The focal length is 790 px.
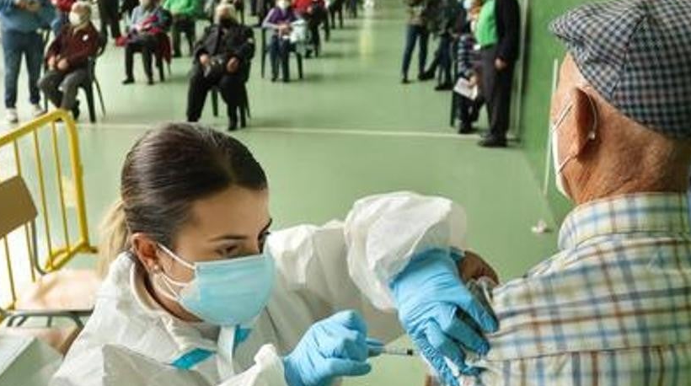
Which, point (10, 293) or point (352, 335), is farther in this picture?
point (10, 293)

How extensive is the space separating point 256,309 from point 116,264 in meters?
0.26

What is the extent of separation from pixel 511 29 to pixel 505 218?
6.65 ft

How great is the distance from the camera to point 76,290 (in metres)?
3.11

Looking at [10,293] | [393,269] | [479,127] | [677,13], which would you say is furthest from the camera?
[479,127]

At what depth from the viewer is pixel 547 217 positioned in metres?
5.00

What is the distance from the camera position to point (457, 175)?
19.2 feet

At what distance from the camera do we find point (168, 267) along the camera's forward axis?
1335 mm

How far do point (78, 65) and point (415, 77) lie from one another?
4.28 m

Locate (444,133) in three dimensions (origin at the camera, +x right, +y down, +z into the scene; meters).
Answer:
(0.88, -0.53, 7.15)

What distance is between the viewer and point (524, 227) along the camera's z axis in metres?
4.82

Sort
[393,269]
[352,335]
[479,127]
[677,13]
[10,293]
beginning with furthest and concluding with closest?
[479,127] > [10,293] > [393,269] > [352,335] > [677,13]

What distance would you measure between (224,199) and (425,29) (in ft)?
27.6

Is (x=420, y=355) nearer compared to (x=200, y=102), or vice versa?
(x=420, y=355)

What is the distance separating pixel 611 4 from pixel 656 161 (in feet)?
0.58

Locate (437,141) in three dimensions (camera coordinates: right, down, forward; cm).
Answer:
(78, -44, 687)

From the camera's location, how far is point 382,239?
133 centimetres

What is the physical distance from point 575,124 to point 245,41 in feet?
22.5

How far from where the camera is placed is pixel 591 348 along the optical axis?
2.71ft

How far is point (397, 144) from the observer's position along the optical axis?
6.75 m

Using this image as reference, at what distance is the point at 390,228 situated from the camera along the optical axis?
134 centimetres

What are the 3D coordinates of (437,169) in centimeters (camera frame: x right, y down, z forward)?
(69, -17, 601)

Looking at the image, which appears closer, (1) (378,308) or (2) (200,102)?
(1) (378,308)
